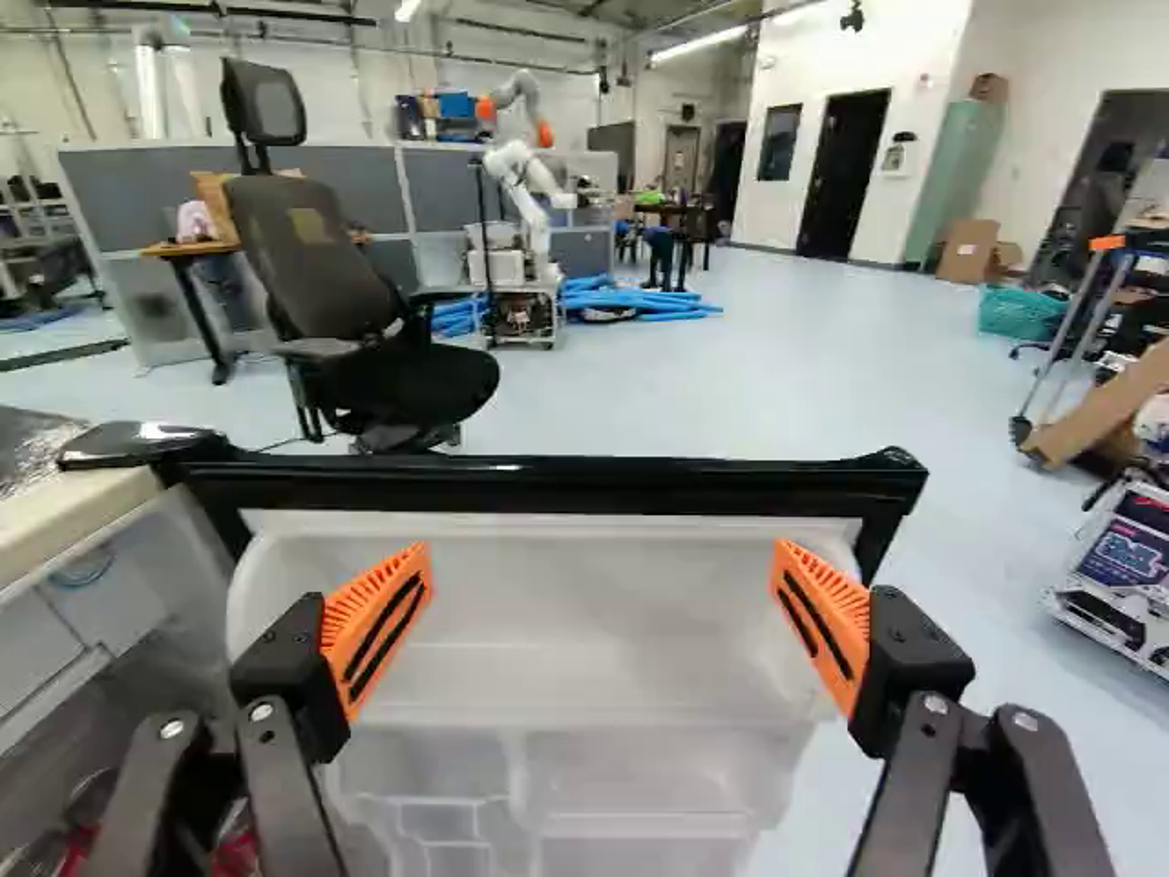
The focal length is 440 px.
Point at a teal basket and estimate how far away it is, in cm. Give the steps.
Location: (1021, 311)
Edges: (1013, 338), (1025, 290)
Apparent size = sqrt((1025 - 1013)^2 + (338 - 290)^2) = 49 px
Real size: about 34.5 cm
Depth = focal length * real size / apparent size = 440 * 34.5 / 49 = 309.8 cm
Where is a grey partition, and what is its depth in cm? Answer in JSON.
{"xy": [114, 192], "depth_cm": 217.2}
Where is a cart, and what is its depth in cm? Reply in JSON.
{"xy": [525, 315], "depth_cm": 295.2}
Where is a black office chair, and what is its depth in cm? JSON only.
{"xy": [326, 254], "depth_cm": 125.4}
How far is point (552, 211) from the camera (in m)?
3.485
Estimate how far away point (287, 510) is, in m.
0.278
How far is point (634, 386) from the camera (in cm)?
245.4
